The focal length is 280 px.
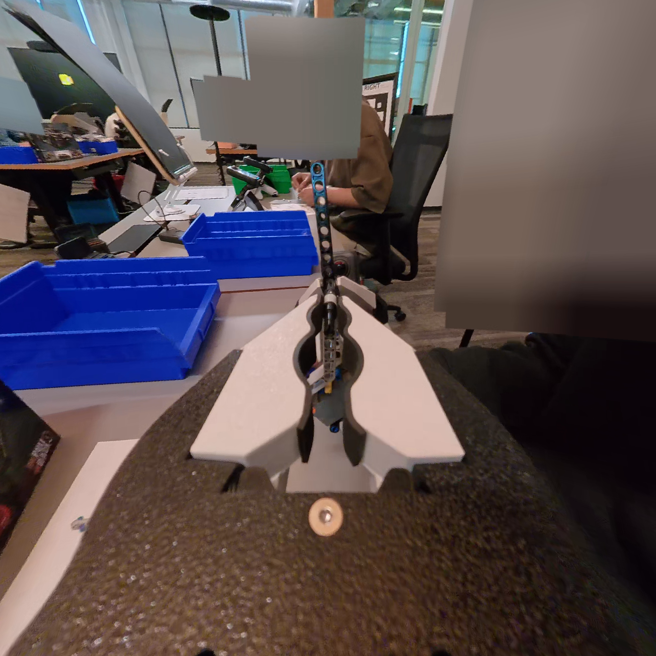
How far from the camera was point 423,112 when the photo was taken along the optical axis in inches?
144.27

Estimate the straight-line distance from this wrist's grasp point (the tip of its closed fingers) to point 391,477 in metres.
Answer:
0.105

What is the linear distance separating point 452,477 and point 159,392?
41.3cm

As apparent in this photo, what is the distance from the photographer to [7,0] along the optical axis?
26.07 inches

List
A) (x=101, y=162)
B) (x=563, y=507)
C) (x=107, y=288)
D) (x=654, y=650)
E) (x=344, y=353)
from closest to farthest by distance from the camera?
1. (x=344, y=353)
2. (x=654, y=650)
3. (x=563, y=507)
4. (x=107, y=288)
5. (x=101, y=162)

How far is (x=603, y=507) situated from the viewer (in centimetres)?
24.9

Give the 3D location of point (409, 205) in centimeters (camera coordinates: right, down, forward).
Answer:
(34.3, -51.5, 115.4)

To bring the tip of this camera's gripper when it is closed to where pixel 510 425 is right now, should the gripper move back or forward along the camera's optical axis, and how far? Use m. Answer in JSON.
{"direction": "forward", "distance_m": 0.183}

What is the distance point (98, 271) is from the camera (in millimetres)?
485

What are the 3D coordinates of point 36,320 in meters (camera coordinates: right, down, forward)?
(-0.484, -0.012, 0.457)

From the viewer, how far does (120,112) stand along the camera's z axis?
78.2 cm

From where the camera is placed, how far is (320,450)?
12.36 inches

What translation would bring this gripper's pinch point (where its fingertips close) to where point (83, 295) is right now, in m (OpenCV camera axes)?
(-0.445, -0.044, 0.348)

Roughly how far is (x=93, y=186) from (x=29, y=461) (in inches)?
163.30

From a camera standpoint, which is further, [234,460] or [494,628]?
[234,460]

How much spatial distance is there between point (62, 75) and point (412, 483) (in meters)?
7.159

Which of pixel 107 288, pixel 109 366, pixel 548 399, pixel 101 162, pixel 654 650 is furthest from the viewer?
pixel 101 162

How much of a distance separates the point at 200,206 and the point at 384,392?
1336 millimetres

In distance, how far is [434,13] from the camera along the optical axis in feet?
12.792

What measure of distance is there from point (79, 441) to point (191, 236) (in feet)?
1.550

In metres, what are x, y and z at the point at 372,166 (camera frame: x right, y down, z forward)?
(0.155, -0.558, 0.952)

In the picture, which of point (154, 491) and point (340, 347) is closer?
point (154, 491)

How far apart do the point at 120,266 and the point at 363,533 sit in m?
0.590

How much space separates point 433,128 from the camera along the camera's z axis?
108.4 cm

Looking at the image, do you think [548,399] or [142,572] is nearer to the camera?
[142,572]

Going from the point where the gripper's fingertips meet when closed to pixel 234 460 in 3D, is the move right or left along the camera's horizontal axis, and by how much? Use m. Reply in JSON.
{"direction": "left", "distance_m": 0.022}

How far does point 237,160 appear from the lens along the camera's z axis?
99.72 inches
